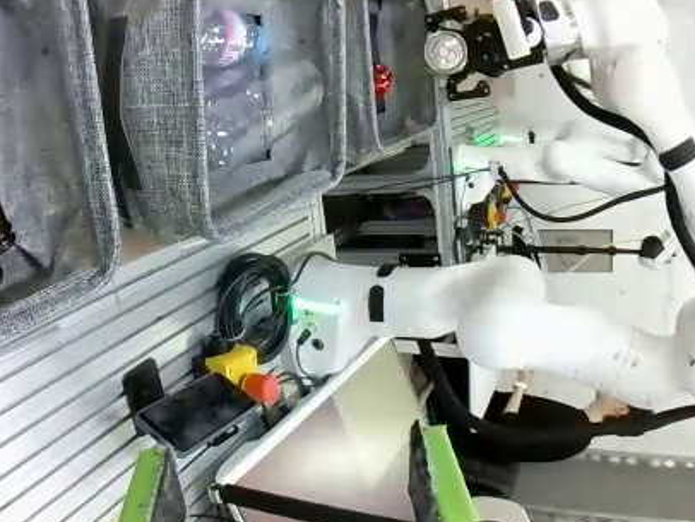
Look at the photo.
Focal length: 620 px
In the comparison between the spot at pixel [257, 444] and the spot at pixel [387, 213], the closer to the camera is the spot at pixel [257, 444].
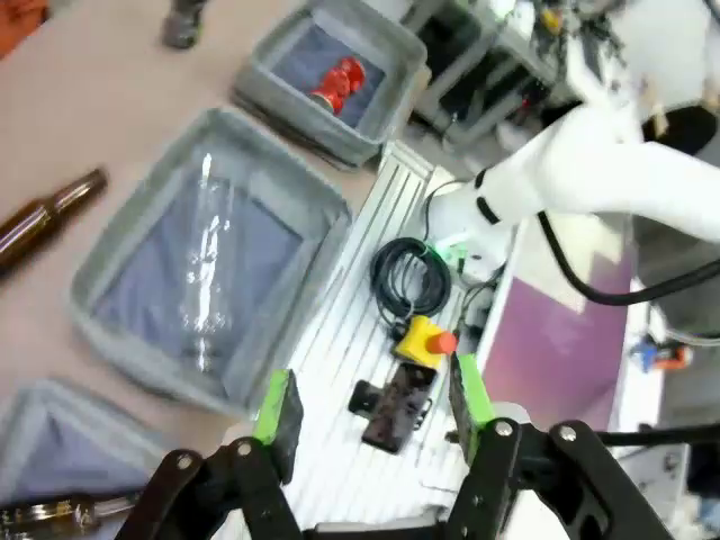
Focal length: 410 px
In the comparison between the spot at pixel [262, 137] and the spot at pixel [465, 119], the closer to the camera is the spot at pixel [262, 137].
